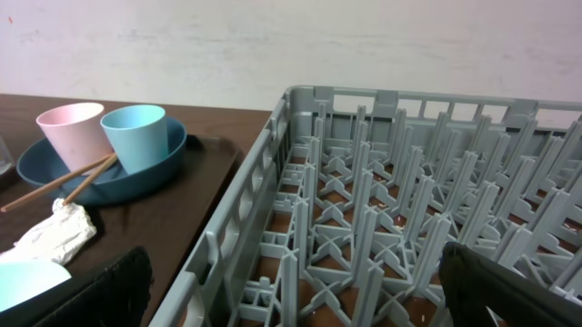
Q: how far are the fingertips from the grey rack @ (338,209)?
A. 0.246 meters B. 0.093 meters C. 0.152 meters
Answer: A. 0.246 meters
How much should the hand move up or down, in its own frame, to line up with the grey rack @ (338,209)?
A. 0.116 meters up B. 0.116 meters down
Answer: B. 0.116 meters down
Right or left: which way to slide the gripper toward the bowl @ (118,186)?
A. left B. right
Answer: A. left
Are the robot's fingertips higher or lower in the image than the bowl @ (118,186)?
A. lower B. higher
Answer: A. lower
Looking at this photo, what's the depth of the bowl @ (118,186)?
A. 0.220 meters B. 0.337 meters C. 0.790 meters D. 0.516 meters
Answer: B. 0.337 meters
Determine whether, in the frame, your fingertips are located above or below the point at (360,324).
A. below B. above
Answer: B. above
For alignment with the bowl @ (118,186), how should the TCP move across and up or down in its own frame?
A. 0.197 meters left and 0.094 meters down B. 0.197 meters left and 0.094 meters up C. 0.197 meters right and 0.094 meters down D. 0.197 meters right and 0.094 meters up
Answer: A. 0.197 meters left and 0.094 meters down
